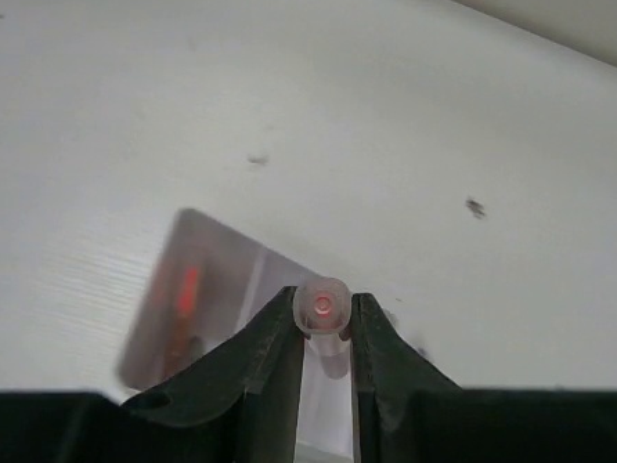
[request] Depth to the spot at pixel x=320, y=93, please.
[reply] 19.7 inches
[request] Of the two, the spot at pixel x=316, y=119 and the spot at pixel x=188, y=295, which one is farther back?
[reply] the spot at pixel x=316, y=119
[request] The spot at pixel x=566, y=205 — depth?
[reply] 19.9 inches
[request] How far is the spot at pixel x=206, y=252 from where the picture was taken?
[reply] 12.2 inches
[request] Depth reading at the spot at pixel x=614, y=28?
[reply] 22.9 inches
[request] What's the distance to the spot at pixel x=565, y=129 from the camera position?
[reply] 21.7 inches
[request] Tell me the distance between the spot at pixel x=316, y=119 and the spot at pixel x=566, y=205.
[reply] 10.0 inches
